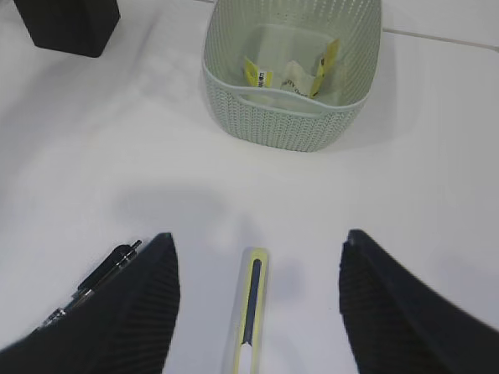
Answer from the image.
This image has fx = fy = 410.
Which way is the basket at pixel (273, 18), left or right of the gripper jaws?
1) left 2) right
2) right
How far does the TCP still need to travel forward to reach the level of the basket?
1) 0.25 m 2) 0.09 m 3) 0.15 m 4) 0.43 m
4) 0.43 m
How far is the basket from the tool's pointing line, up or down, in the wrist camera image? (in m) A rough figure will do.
Up 0.02 m
